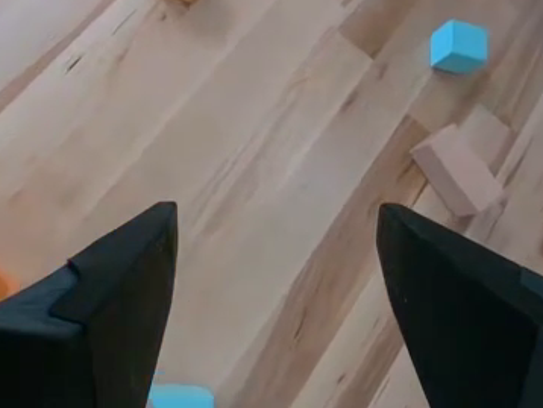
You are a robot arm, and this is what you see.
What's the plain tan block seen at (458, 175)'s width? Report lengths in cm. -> I'd say 3.8cm.
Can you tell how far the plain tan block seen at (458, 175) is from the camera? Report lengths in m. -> Maybe 0.352m.
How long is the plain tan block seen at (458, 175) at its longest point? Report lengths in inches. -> About 2.4in.
